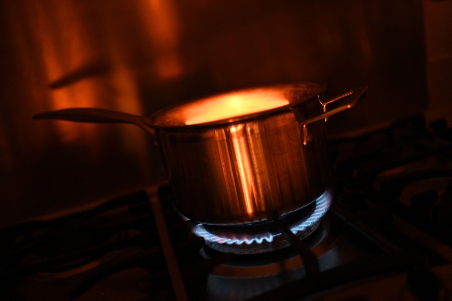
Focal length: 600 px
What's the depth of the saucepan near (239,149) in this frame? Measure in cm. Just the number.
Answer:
64.8
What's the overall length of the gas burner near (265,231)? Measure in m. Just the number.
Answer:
0.150
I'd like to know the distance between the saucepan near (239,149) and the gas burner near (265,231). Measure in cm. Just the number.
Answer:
11.6
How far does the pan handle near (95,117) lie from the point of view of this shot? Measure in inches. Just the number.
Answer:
29.1
